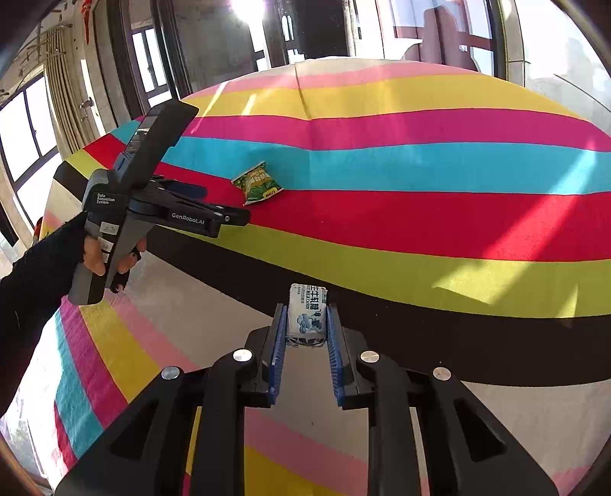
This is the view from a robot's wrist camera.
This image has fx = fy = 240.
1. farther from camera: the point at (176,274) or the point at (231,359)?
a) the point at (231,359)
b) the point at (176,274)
b
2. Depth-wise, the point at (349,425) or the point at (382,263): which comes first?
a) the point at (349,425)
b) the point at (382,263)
a
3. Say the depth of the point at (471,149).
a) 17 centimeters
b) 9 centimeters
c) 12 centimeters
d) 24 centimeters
a
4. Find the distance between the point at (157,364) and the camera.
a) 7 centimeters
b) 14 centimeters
b
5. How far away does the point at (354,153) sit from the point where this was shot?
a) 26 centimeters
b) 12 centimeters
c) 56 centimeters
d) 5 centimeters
a
